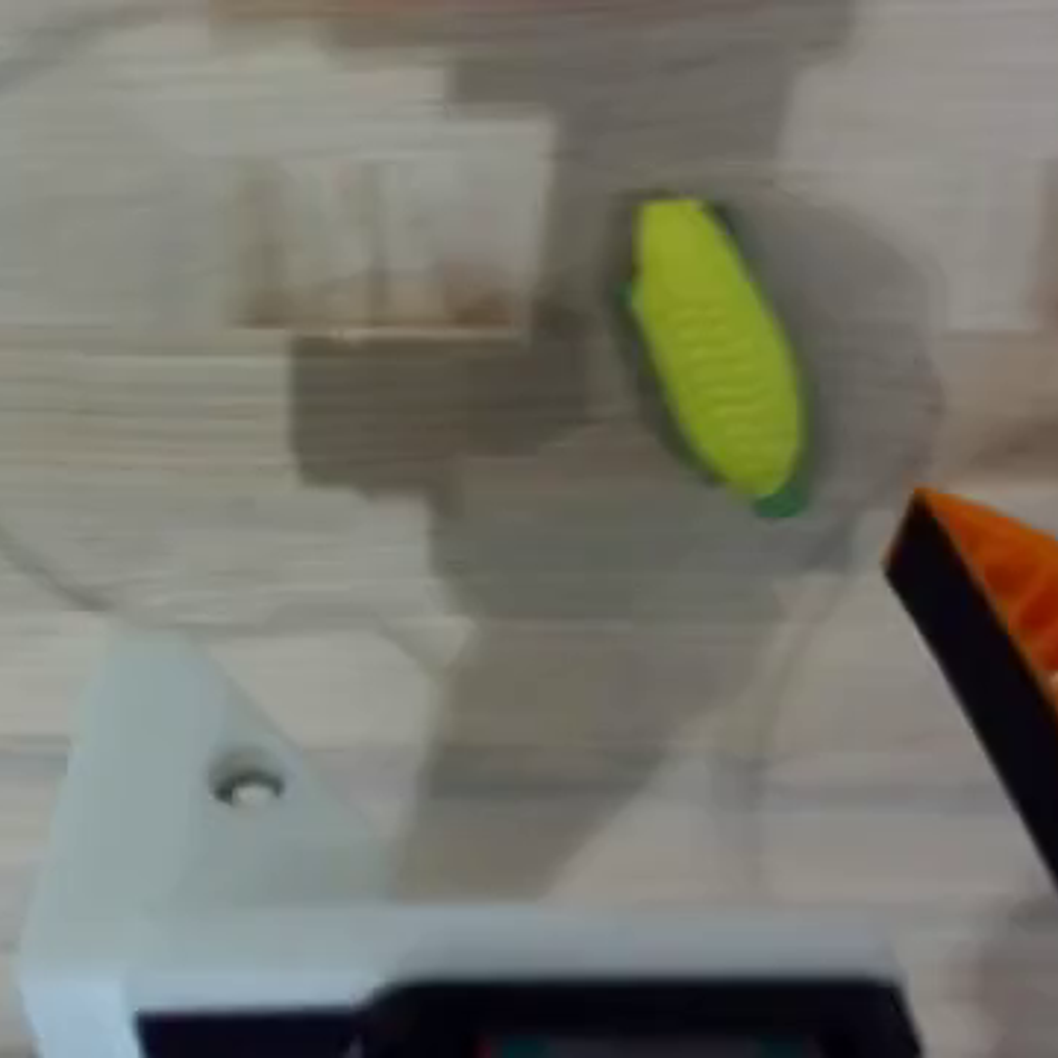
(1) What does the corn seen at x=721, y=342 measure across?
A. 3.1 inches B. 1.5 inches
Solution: B.
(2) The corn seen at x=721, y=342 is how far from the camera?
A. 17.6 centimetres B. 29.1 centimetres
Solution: B.
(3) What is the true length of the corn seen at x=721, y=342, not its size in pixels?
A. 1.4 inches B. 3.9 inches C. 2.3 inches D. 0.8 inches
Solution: B.
